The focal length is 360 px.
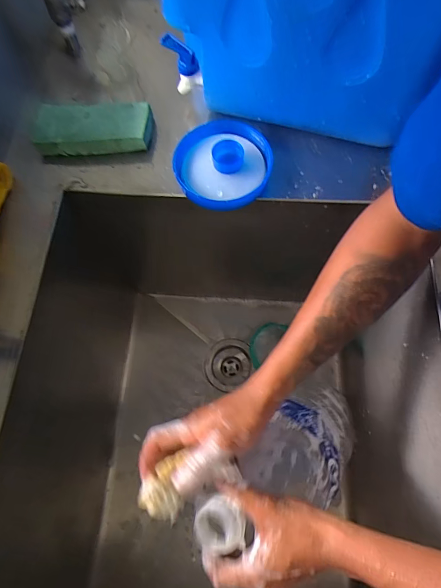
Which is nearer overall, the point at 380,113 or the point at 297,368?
the point at 297,368

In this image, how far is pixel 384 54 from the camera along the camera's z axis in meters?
0.35

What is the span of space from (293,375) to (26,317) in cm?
30.3

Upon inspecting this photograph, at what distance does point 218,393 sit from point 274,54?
1.951ft

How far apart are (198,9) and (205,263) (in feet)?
1.44

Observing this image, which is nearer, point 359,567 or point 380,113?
point 359,567

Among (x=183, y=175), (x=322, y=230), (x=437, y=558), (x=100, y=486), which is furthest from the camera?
(x=100, y=486)

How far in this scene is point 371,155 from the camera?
0.47 m

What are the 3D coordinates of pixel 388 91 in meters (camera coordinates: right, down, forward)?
(0.184, -0.222, 0.391)

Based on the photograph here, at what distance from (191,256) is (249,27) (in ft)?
1.37

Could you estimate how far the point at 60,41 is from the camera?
51.6 cm

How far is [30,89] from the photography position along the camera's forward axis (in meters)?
0.55

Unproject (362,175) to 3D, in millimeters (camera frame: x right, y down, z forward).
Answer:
(186, -155, 466)

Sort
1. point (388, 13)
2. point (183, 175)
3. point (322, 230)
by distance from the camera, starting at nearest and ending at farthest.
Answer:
point (388, 13)
point (183, 175)
point (322, 230)

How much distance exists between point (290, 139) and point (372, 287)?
25.9cm

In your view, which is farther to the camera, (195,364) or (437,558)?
(195,364)

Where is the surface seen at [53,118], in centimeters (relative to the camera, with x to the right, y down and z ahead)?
(-22.1, -23.1, 47.0)

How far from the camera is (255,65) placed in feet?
1.31

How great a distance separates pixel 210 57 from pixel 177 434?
417mm

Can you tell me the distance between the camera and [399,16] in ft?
1.05

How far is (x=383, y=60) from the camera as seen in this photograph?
0.36m

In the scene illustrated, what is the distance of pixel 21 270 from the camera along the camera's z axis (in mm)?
418

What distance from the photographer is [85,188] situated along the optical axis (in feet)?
1.52
